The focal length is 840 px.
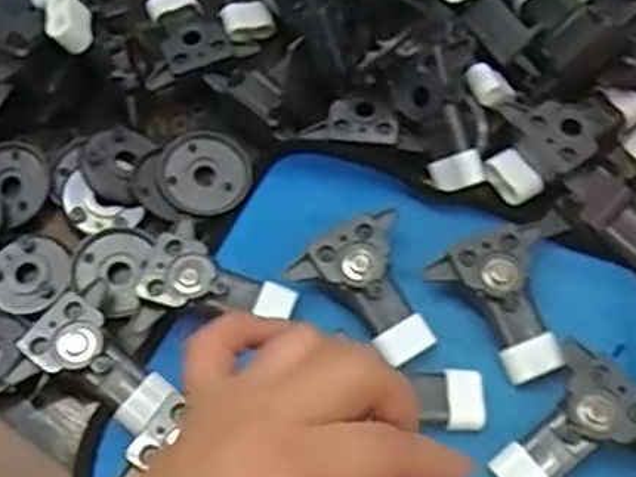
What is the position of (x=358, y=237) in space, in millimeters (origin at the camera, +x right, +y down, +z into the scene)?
(18, -1, 371)

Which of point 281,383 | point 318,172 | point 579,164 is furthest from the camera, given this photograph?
point 318,172

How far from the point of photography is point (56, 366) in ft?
1.15

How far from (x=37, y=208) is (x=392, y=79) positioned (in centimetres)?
18.1

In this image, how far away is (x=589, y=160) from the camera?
377 mm

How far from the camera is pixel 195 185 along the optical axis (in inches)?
15.95

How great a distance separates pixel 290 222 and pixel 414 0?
122 mm

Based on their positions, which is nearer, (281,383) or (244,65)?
(281,383)

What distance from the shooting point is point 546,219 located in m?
0.38

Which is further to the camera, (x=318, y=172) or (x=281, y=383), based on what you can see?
(x=318, y=172)

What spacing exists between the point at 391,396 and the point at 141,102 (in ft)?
0.75

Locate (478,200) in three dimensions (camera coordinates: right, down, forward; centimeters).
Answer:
(7.7, -1.8, 40.2)

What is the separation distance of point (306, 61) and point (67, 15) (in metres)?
0.11

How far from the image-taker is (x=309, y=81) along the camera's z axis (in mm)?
407

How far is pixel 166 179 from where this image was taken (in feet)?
1.32

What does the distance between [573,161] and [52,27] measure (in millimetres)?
240

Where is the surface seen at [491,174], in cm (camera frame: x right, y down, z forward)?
(8.1, -3.0, 39.2)

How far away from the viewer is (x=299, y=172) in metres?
0.41

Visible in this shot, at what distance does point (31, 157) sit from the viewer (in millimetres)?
411

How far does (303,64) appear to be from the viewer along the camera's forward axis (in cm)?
40.4

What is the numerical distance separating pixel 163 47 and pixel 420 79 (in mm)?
130

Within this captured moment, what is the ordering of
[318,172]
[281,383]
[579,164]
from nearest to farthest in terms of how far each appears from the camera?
1. [281,383]
2. [579,164]
3. [318,172]

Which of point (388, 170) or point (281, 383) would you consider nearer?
point (281, 383)
